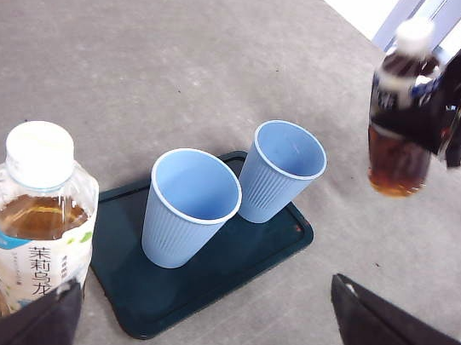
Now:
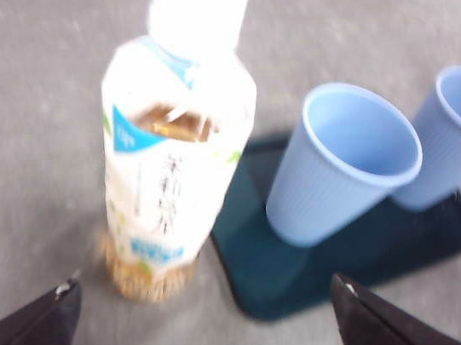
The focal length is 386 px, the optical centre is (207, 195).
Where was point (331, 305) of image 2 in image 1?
[197, 313]
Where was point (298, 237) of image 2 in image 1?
[169, 262]
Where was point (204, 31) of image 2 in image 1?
[44, 174]
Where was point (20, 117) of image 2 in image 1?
out of view
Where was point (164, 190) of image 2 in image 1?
[36, 268]
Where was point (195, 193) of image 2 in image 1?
[61, 264]
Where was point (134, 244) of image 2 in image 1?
[20, 301]
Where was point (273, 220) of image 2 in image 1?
[147, 252]
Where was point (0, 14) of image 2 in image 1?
out of view
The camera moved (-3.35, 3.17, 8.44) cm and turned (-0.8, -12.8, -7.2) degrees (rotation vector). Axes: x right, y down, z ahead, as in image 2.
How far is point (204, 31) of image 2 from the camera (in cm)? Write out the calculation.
Match in image 1: (44, 174)
Lens distortion: small
Without the rotation = (44, 174) rotated by (0.8, 12.8, 7.2) degrees = (142, 156)
Parallax in y = 156 − 31 = 125 px
Pixels from centre = 156 − 195 = -39 px
Depth = (focal length × move down − pixels from centre × move ahead) / parallax = (386 × 3.17 − (-39) × 8.44) / 125 = (1223.62 − (-329.16)) / 125 = 1552.78 / 125 = 12.4 cm
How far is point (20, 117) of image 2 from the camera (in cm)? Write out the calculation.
Match in image 1: out of view, so can't triangulate
Estimated depth ≈ 34.1 cm
